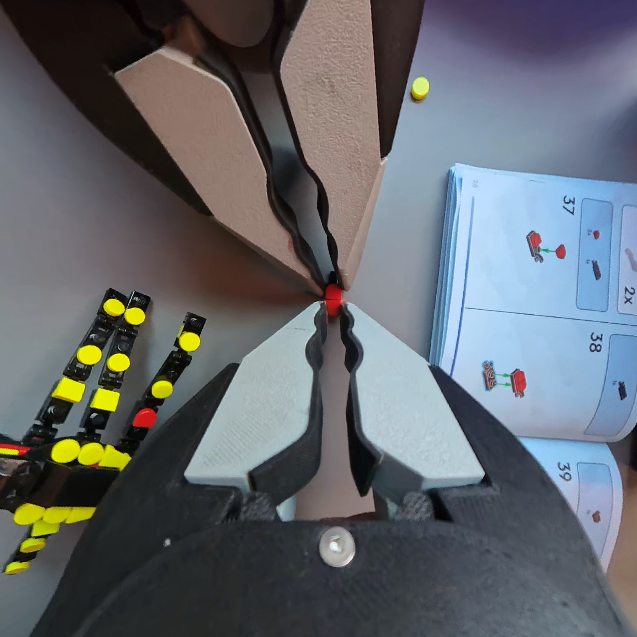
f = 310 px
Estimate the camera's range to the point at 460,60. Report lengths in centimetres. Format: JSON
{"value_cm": 15.1}
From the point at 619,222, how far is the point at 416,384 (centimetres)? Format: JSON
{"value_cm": 15.0}
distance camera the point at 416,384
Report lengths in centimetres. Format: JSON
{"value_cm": 8.6}
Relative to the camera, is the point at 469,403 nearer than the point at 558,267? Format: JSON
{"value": true}
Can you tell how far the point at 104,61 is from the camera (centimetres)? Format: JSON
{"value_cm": 8.0}
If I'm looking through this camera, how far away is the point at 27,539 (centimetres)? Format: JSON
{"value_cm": 13.4}
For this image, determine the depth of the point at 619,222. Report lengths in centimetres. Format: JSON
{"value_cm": 14.6}
